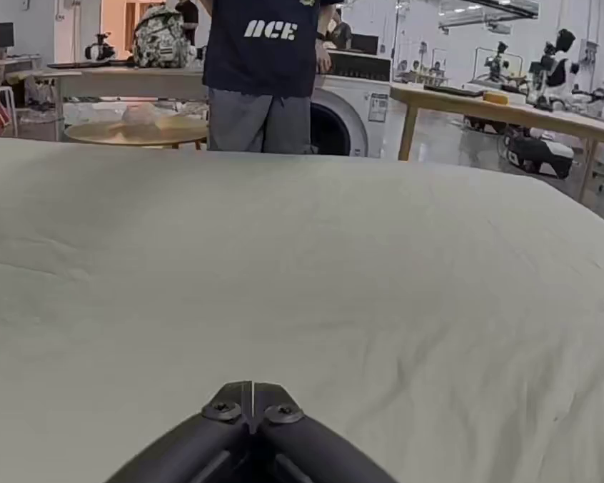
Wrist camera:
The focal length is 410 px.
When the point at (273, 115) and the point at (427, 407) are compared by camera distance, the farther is the point at (273, 115).
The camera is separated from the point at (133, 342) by thirteen inches.
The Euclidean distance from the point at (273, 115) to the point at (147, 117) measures thirty-nine inches.
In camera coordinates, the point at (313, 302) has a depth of seventeen inches.
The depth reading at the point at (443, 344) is fifteen inches.
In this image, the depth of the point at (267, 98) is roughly forty-eight inches.
